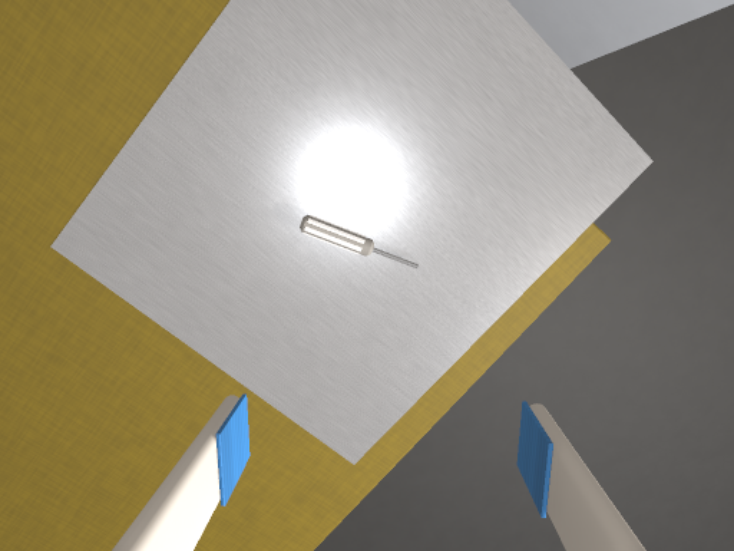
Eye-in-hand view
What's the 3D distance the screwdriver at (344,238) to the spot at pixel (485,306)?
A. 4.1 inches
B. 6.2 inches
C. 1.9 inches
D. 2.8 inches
B.
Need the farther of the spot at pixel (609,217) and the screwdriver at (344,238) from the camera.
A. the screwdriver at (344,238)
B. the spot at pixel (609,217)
B.
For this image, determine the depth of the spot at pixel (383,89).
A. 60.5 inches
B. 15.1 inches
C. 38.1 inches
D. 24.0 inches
B.
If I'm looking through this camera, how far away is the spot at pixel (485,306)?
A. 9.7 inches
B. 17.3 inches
B.
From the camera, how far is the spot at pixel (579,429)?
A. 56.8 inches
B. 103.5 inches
A.
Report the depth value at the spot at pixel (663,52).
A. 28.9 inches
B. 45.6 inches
B.
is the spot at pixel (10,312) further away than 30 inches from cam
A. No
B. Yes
A.
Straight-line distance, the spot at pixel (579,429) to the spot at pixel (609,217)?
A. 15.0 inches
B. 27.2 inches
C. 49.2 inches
B.
